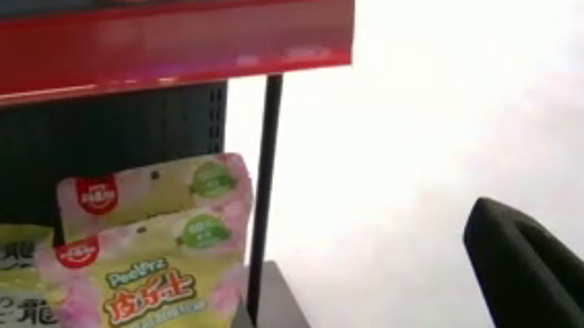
The camera is separated from the spot at pixel <409, 316> by 147 cm.
Looking through the camera, the spot at pixel <459, 48> is about 230 cm away.
The 3D distance between the spot at pixel <409, 316> and the spot at pixel <448, 71> comes to 96 cm.
